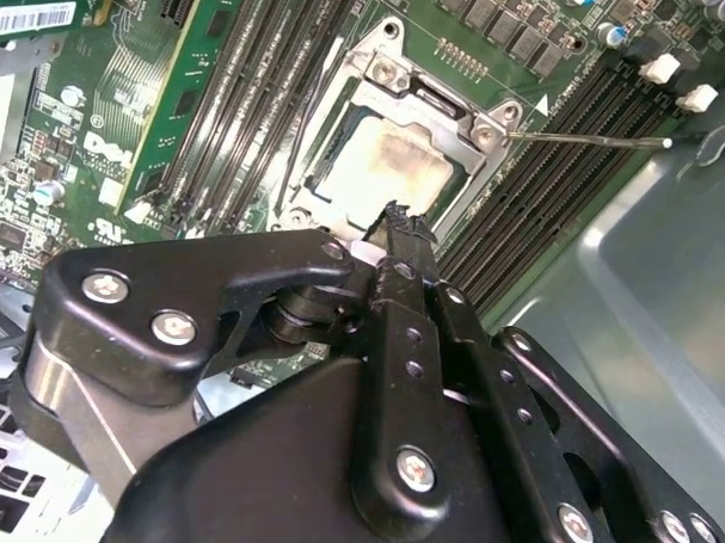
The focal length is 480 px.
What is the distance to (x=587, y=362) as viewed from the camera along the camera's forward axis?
0.18 m

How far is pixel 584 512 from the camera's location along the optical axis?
69mm

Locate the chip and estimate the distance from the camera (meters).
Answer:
[386, 161], 0.188 meters

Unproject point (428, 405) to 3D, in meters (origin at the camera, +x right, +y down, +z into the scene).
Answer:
(0.010, 0.021, 0.076)

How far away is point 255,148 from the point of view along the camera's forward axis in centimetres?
19.0

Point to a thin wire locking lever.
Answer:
[583, 139]

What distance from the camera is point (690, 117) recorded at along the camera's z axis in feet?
0.61

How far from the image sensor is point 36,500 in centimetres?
22.4

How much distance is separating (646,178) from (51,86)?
0.793 ft

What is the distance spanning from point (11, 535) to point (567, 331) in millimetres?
260

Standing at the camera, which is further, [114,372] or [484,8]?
[484,8]

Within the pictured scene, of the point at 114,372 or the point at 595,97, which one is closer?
the point at 114,372

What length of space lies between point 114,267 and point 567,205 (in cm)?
18.6

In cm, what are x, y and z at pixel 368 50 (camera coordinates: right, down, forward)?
(0.2, -8.1, 17.1)

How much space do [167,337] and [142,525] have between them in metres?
0.03

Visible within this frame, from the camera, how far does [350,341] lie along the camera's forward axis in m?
0.11

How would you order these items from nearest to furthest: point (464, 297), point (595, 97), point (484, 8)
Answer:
point (464, 297) → point (484, 8) → point (595, 97)

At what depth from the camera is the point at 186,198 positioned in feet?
0.66

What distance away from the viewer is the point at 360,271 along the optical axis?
0.12m
